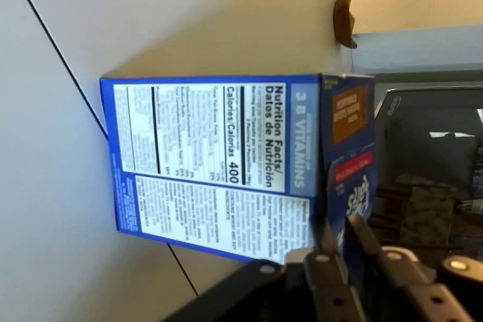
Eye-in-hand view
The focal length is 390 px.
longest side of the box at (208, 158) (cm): 15.5
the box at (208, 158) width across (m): 0.092
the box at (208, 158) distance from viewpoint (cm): 19.7
